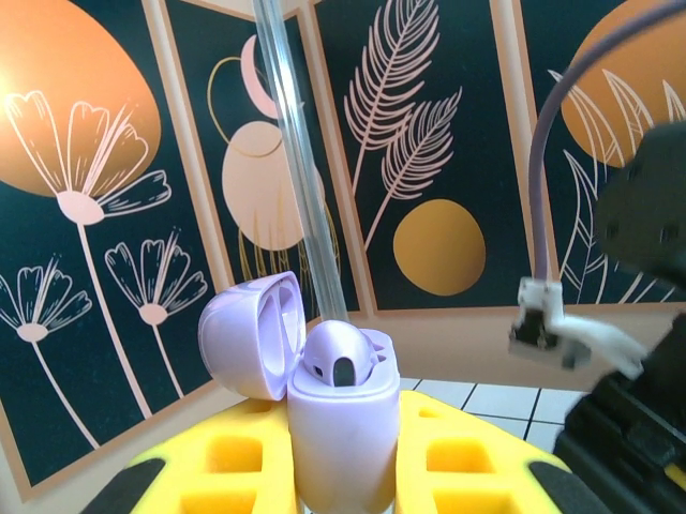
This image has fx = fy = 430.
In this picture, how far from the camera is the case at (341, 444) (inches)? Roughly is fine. 3 in
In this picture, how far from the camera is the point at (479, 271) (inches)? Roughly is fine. 30 in
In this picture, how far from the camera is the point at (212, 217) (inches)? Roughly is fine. 28 in
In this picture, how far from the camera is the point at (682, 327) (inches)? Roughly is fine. 8 in
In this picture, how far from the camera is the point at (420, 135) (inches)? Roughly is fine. 29 in
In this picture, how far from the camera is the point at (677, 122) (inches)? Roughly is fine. 7 in
